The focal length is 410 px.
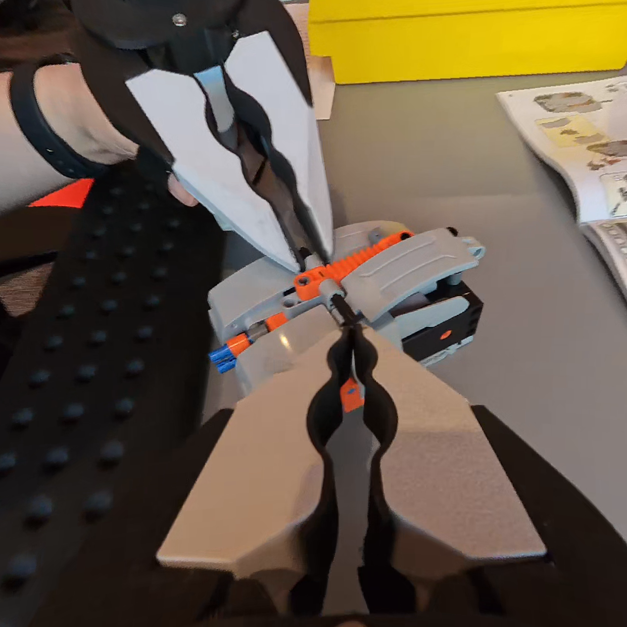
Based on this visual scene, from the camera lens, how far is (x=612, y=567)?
0.053m

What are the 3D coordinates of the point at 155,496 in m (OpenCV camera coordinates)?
(-0.028, 0.034, 0.074)

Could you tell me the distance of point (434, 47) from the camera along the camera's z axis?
38.2 cm

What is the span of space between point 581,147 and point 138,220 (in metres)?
0.314

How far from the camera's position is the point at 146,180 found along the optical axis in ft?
1.025

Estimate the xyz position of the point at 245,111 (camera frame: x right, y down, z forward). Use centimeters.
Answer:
(-2.8, -8.8, 20.0)

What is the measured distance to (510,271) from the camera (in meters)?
0.241

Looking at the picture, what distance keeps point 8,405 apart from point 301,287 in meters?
0.153

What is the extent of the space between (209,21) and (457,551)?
0.220 m

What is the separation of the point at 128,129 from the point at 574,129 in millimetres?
321

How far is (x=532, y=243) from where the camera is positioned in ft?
0.833

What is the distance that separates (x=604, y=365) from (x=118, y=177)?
33.4cm

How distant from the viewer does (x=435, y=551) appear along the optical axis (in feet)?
0.195

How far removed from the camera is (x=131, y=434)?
184mm

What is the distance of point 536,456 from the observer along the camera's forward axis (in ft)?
0.245

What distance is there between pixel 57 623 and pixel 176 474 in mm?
28

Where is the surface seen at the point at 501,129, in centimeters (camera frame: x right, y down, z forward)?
(15.7, -14.7, 34.0)

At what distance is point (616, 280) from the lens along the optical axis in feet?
0.740
